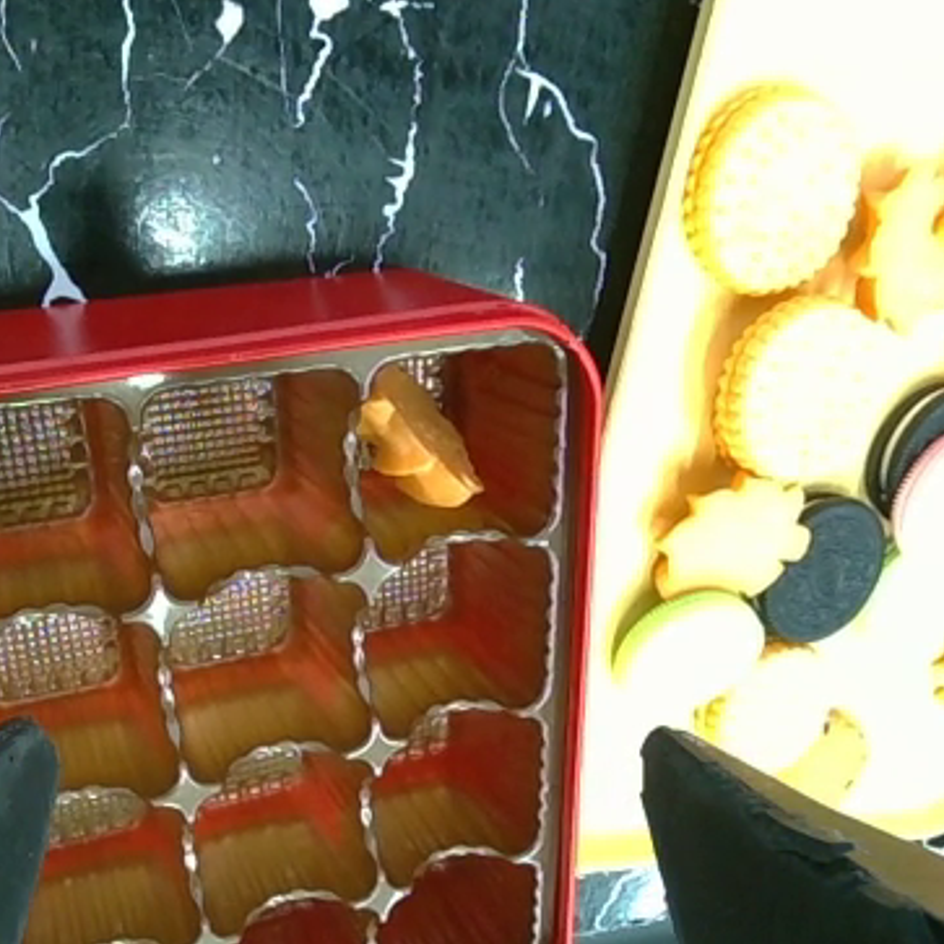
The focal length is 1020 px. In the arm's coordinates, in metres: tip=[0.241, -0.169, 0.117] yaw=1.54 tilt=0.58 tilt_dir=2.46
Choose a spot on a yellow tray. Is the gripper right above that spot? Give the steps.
Yellow tray: pixel (924, 61)
Where the gripper would land: (236, 580)
Offset right in the image ≈ 0.194 m
Offset up in the image ≈ 0.104 m
Image right, in the arm's axes = (cos(yaw), sin(yaw)) = (cos(1.54), sin(1.54)) = (0.031, 1.000)
Image up, in the arm's axes = (-sin(yaw), cos(yaw)) = (-1.000, 0.031)
Move = offset right · image right + offset up · image up = 0.194 · (0.031, 1.000) + 0.104 · (-1.000, 0.031) = (-0.098, 0.197) m
Goal = tip + move = (0.241, -0.169) + (-0.098, 0.197) = (0.143, 0.028) m
Length of the move = √((-0.098)² + 0.197²) = 0.220 m
Lined up (within 0.02 m)? 0.220 ≥ 0.02, so no
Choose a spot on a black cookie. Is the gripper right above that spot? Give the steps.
Black cookie: pixel (820, 589)
Where the gripper would land: (236, 580)
Offset right in the image ≈ 0.183 m
Offset up in the image ≈ -0.037 m
Image right, in the arm's axes = (cos(yaw), sin(yaw)) = (cos(1.54), sin(1.54)) = (0.031, 1.000)
Image up, in the arm's axes = (-sin(yaw), cos(yaw)) = (-1.000, 0.031)
Move = offset right · image right + offset up · image up = 0.183 · (0.031, 1.000) + (-0.037) · (-1.000, 0.031) = (0.043, 0.182) m
Goal = tip + move = (0.241, -0.169) + (0.043, 0.182) = (0.284, 0.013) m
Length of the move = √(0.043² + 0.182²) = 0.187 m
Lined up (within 0.02 m)? 0.187 ≥ 0.02, so no
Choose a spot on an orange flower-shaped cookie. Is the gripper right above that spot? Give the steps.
Orange flower-shaped cookie: pixel (739, 534)
Where the gripper would land: (236, 580)
Offset right in the image ≈ 0.144 m
Offset up in the image ≈ -0.014 m, after correcting for the viewing angle (in raw pixels, the point is above the landing spot)
Image right, in the arm's axes = (cos(yaw), sin(yaw)) = (cos(1.54), sin(1.54)) = (0.031, 1.000)
Image up, in the arm's axes = (-sin(yaw), cos(yaw)) = (-1.000, 0.031)
Move = offset right · image right + offset up · image up = 0.144 · (0.031, 1.000) + (-0.014) · (-1.000, 0.031) = (0.018, 0.144) m
Goal = tip + move = (0.241, -0.169) + (0.018, 0.144) = (0.259, -0.025) m
Length of the move = √(0.018² + 0.144²) = 0.145 m
Lined up (within 0.02 m)? 0.145 ≥ 0.02, so no
